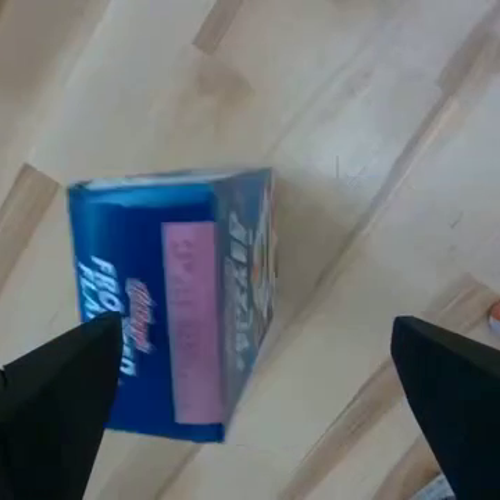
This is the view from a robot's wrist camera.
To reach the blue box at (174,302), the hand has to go left.
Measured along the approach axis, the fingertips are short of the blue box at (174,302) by 0.01 m.
